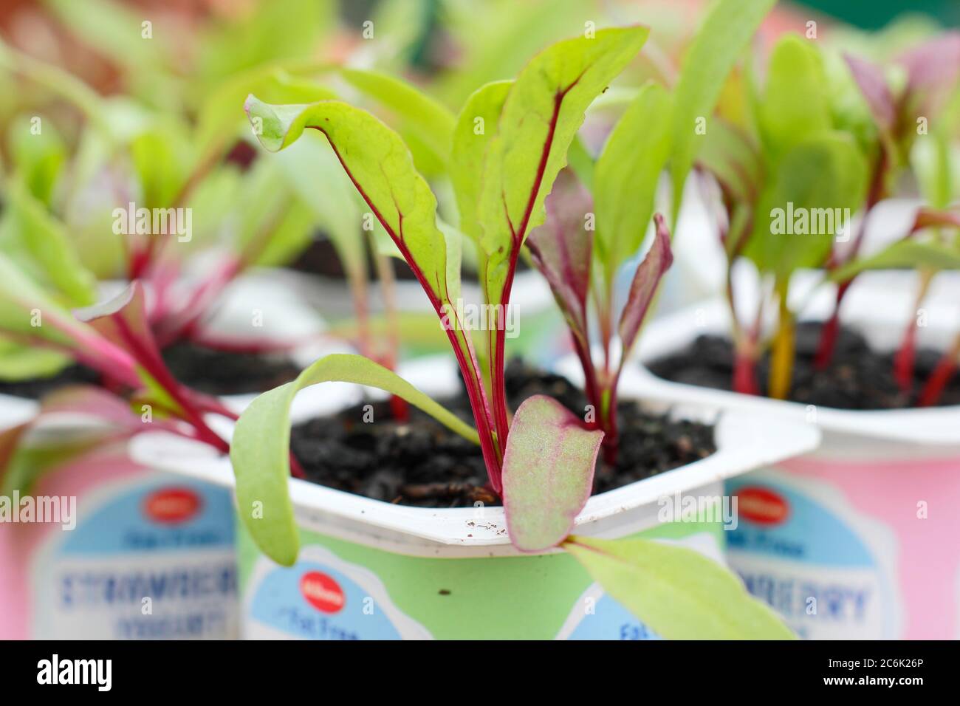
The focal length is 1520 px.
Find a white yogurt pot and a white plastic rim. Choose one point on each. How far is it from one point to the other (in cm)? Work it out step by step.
White yogurt pot: at (464, 546), depth ≈ 15.3 cm
White plastic rim: at (492, 524), depth ≈ 15.1 cm
Difference in the image plane ≈ 0.4 cm
Depth difference = 15.3 - 15.1 = 0.2 cm
Distance = √(difference in the image plane² + depth difference²) = √(0.4² + 0.2²) = 0.4 cm
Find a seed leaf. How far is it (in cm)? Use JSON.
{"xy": [275, 446], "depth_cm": 14.1}
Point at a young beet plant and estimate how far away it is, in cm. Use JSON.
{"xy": [499, 224], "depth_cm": 15.2}
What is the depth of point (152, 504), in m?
0.209
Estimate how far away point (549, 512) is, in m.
0.147
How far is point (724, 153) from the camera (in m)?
0.187
